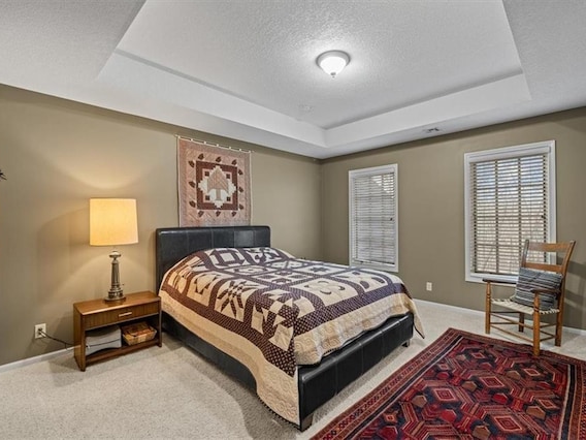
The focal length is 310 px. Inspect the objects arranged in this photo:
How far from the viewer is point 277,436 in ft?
6.00

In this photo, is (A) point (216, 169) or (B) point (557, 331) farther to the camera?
(A) point (216, 169)

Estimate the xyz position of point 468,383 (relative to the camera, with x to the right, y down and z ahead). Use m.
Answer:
(1.35, 1.25, 2.31)

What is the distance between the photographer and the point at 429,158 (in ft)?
14.1

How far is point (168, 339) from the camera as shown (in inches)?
130

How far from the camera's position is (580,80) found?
2.54m

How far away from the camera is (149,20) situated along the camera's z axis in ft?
7.41

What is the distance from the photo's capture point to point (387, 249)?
16.0ft

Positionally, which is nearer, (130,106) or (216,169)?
(130,106)

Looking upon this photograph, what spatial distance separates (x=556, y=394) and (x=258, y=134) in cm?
390

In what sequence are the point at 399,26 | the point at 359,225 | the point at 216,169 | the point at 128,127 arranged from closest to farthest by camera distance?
the point at 399,26 < the point at 128,127 < the point at 216,169 < the point at 359,225

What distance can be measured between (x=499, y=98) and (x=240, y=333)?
3426mm

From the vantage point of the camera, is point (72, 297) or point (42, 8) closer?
point (42, 8)

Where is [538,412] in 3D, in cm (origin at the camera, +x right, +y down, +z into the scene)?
(160, 126, 195)

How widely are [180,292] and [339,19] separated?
2.78 m

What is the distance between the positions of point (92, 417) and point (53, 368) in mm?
1011

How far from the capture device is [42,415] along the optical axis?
208cm

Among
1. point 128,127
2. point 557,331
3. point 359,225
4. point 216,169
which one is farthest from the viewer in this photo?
point 359,225

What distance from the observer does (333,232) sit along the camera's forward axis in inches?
222

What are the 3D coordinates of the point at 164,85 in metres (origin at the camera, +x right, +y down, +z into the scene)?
(-1.26, -1.32, 3.08)

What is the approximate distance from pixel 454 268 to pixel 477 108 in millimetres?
2016

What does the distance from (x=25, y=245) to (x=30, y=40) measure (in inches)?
67.1

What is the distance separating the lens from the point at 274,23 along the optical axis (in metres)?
2.26
